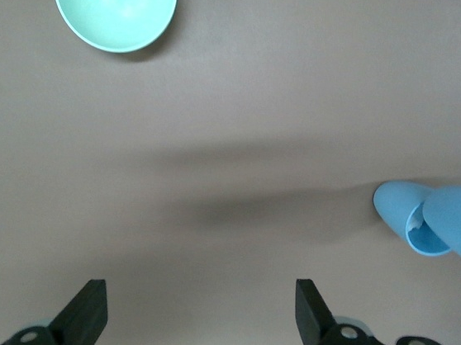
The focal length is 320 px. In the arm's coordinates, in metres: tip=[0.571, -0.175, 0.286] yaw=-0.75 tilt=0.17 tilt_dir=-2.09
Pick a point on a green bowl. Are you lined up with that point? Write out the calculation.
Green bowl: at (117, 7)
Where the gripper would land: (206, 157)
Error right in the picture ≈ -0.102 m
Error up in the picture ≈ 0.195 m
Picture right, in the arm's axes = (cos(yaw), sin(yaw)) = (cos(-0.75), sin(-0.75)) = (0.732, -0.682)
Picture up, in the arm's axes = (-sin(yaw), cos(yaw)) = (0.682, 0.732)
Move = error right × picture right + error up × picture up = -0.102 × (0.732, -0.682) + 0.195 × (0.682, 0.732) = (0.058, 0.212) m
Goal = tip + move = (0.571, -0.175) + (0.058, 0.212) = (0.629, 0.037) m
Length of the move = √(0.058² + 0.212²) = 0.220 m
Lined up (within 0.02 m)? 0.220 ≥ 0.02, so no
